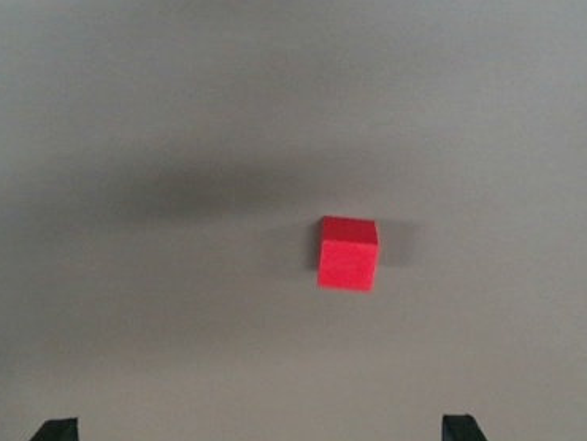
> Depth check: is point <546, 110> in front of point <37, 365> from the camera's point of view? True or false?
True.
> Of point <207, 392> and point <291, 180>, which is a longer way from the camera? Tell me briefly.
Point <207, 392> is deeper.
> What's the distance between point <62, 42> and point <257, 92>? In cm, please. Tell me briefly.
Best guess: 12.0 centimetres.
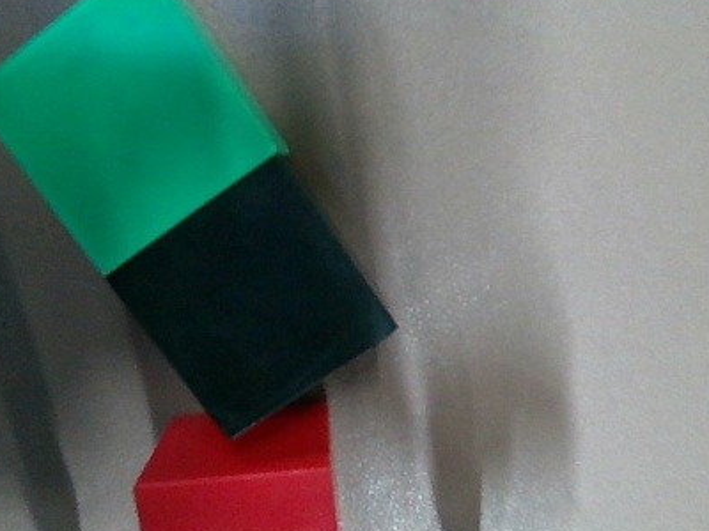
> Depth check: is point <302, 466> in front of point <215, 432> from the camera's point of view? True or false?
True.
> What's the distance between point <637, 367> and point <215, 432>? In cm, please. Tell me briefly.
Best guess: 9.1 centimetres.
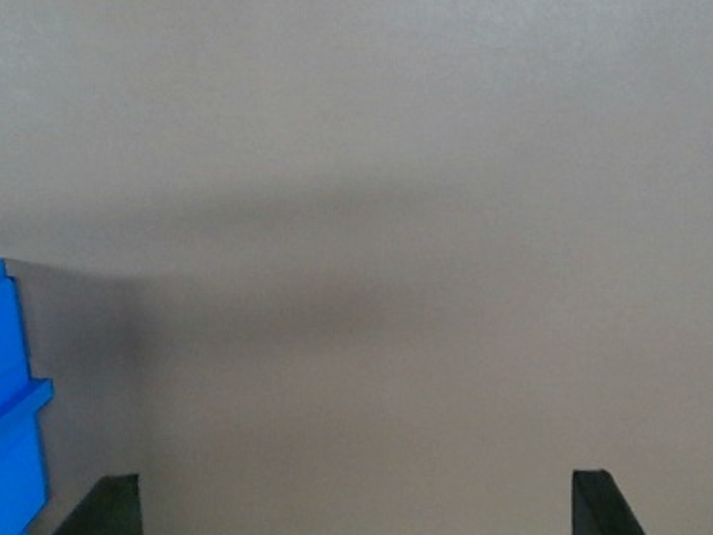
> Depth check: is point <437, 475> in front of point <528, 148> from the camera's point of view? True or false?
False.
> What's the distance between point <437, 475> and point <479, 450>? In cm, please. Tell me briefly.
Best guess: 4.6 centimetres.
